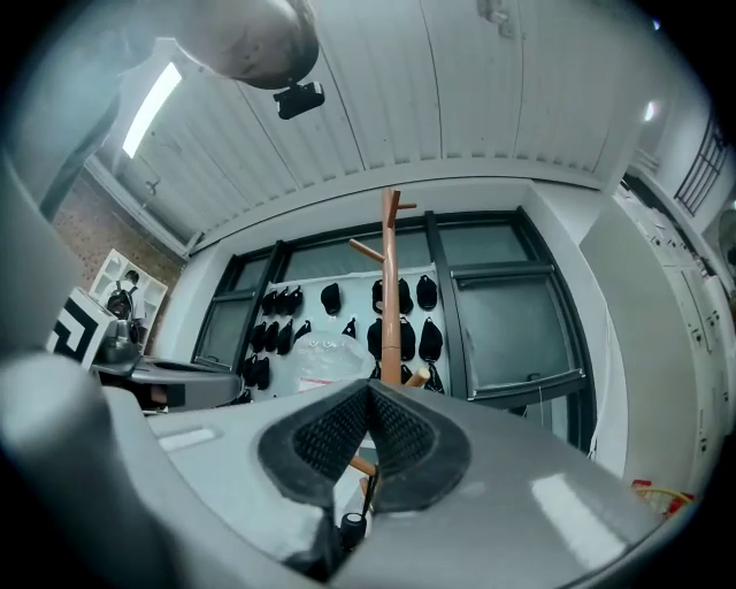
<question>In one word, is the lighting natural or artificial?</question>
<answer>Artificial</answer>
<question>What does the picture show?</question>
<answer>A fisheye view past a gripper's dark, textured jaws shows a room with a wooden coat stand, black items hanging on a white panel by dark-framed windows, and a person leaning in at the top.</answer>
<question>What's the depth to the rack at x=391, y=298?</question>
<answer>Roughly 0.32 m.</answer>
